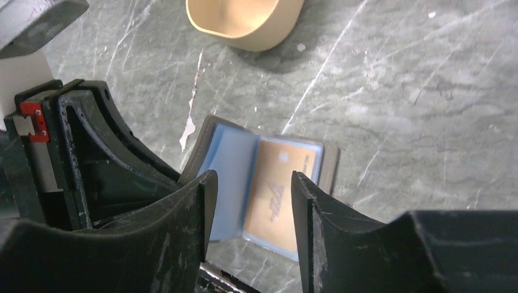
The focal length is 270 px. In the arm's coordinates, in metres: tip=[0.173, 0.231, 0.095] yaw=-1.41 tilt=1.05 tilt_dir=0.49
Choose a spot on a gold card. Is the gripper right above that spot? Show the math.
Gold card: pixel (283, 159)
Spot straight below the gripper: (307, 175)
Offset right in the image ~ -0.020 m
Offset up in the image ~ 0.013 m
Image right, in the arm's axes = (cos(yaw), sin(yaw)) = (cos(-1.41), sin(-1.41)) = (0.160, -0.987)
Image up, in the arm's axes = (-sin(yaw), cos(yaw)) = (0.987, 0.160)
Move = offset right * image right + offset up * image up = -0.020 * (0.160, -0.987) + 0.013 * (0.987, 0.160) = (0.010, 0.022) m
New position = tip + move = (0.173, 0.231) + (0.010, 0.022) = (0.183, 0.253) m
Length of the move = sqrt(0.010**2 + 0.022**2) = 0.024 m
Lined up (within 0.02 m)? 0.024 >= 0.02, so no
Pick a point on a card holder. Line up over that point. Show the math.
Card holder: pixel (254, 158)
Spot straight below the gripper: (307, 175)
Offset right in the image ~ -0.046 m
Offset up in the image ~ 0.015 m
Image right, in the arm's axes = (cos(yaw), sin(yaw)) = (cos(-1.41), sin(-1.41)) = (0.160, -0.987)
Image up, in the arm's axes = (-sin(yaw), cos(yaw)) = (0.987, 0.160)
Move = offset right * image right + offset up * image up = -0.046 * (0.160, -0.987) + 0.015 * (0.987, 0.160) = (0.007, 0.048) m
New position = tip + move = (0.173, 0.231) + (0.007, 0.048) = (0.180, 0.279) m
Length of the move = sqrt(0.007**2 + 0.048**2) = 0.049 m
Already lined up (within 0.02 m)? 0.049 >= 0.02, so no
